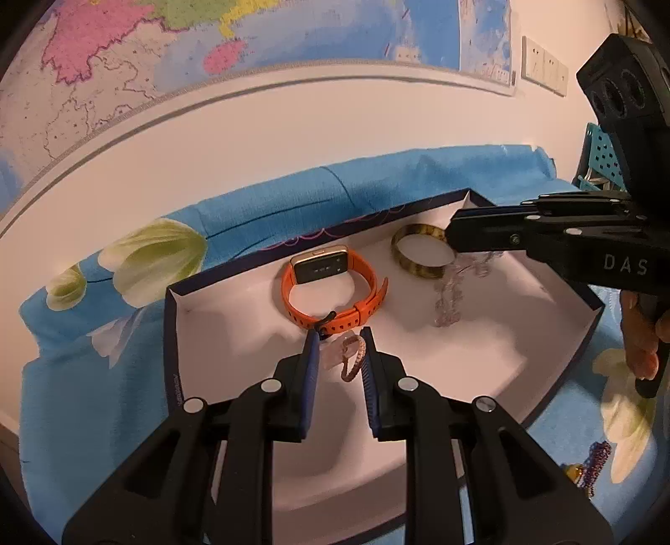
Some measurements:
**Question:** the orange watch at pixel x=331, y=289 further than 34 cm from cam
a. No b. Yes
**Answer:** a

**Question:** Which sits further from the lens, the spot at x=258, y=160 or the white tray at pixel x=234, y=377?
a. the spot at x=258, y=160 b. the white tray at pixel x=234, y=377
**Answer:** a

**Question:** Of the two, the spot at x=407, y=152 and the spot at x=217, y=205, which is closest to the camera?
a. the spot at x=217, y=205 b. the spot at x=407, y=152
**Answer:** a

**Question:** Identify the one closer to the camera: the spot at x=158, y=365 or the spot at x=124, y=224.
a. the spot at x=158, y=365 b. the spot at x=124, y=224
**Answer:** a

